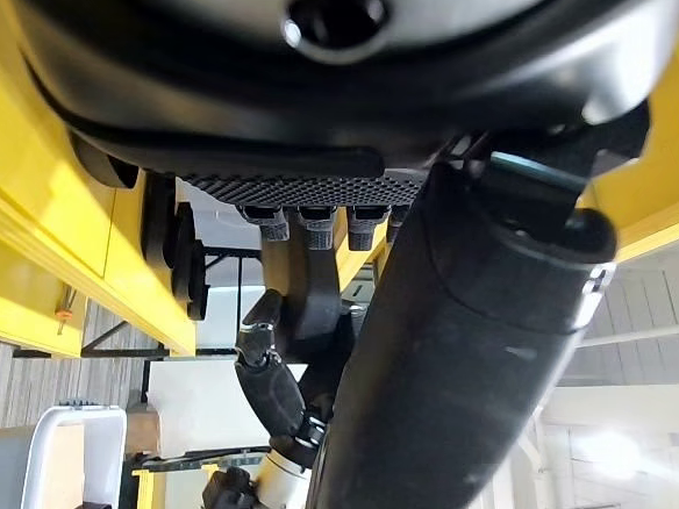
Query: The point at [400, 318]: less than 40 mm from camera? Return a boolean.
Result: false
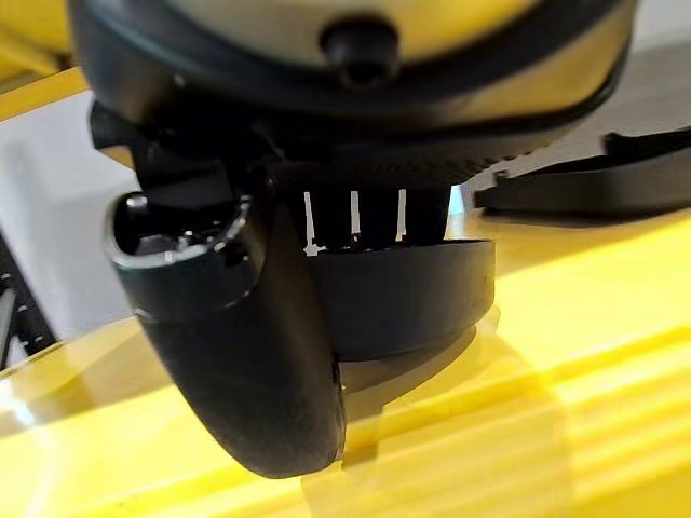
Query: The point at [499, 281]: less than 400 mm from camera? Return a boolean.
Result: true
